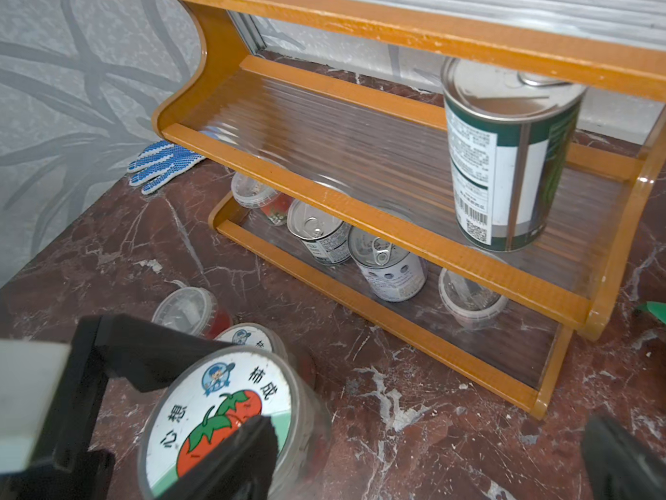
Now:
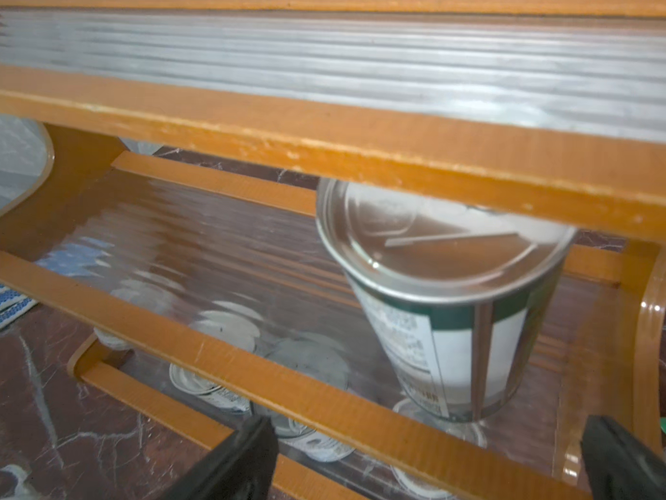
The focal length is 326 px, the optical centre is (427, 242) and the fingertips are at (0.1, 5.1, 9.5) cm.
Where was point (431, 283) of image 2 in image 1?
[498, 114]
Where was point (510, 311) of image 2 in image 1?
[540, 138]
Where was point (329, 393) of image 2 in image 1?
[411, 227]
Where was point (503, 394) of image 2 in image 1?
[528, 227]
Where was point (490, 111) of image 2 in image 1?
[546, 26]
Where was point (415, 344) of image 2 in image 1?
[484, 160]
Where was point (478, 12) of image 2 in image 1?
out of view
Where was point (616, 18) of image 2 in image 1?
out of view
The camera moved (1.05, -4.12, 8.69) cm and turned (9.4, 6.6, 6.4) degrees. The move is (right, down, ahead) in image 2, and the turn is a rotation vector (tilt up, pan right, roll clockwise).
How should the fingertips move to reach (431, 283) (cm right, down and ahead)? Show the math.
Match in image 1: (498, 114)
Lens distortion: small, but non-square pixels can throw off triangulation
Depth by eye ≈ 7.5 cm
Right of the camera = (x - centre x) · depth / focal length = (431 - 427) · 7.5 / 326 = 0.1 cm
Down from the camera = (y - centre y) · depth / focal length = (283 - 242) · 7.5 / 326 = 0.9 cm
Offset = (right, down, depth) - fingertips = (0.1, 0.9, 7.5) - (0.1, 5.1, 9.5) = (0.0, -4.2, -2.0) cm
Would closing now pinch that exact spot? no
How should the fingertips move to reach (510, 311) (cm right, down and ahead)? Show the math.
Match in image 1: (540, 138)
Lens distortion: small, but non-square pixels can throw off triangulation
Depth by eye ≈ 8.1 cm
Right of the camera = (x - centre x) · depth / focal length = (510 - 427) · 8.1 / 326 = 2.1 cm
Down from the camera = (y - centre y) · depth / focal length = (311 - 242) · 8.1 / 326 = 1.7 cm
Offset = (right, down, depth) - fingertips = (2.1, 1.7, 8.1) - (0.1, 5.1, 9.5) = (2.0, -3.4, -1.4) cm
Would closing now pinch that exact spot? no
